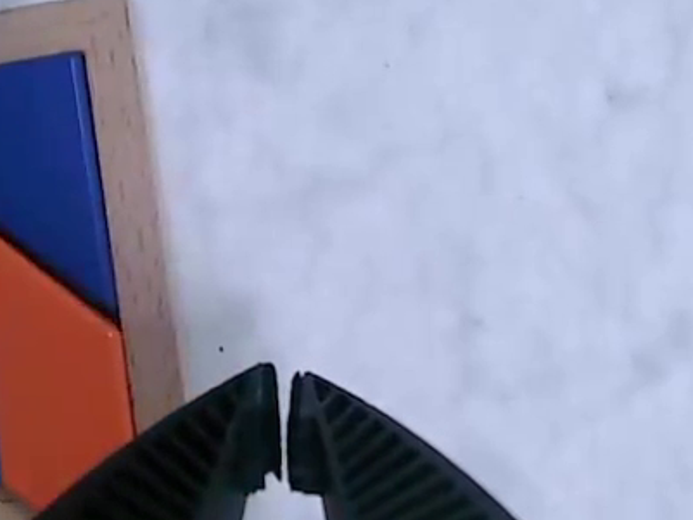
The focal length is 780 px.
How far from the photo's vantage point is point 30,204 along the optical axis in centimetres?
14.1

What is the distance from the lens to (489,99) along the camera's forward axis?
0.499 feet

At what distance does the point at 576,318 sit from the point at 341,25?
0.073 metres

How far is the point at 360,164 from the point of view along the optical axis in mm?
151

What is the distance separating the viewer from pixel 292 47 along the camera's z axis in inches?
6.00

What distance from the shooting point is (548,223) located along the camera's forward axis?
0.151 meters

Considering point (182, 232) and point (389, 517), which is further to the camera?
point (182, 232)

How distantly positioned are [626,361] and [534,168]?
4.1cm

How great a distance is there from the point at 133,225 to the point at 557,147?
0.081 metres

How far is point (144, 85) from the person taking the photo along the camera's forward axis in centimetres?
15.2

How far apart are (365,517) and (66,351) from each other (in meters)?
0.071

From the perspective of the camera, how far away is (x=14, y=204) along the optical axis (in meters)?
0.141

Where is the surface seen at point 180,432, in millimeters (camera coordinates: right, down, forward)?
(-24, 25, 110)

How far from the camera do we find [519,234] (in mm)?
151

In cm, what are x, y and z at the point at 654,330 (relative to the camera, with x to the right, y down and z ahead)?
(5.8, 1.4, 15.0)

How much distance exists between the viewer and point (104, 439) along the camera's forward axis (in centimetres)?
14.0

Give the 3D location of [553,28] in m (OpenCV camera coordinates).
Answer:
(0.040, -0.045, 0.153)

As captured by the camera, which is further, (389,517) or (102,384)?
(102,384)

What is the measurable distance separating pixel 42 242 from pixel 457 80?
0.275 feet

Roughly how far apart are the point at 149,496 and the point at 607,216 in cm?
10.0
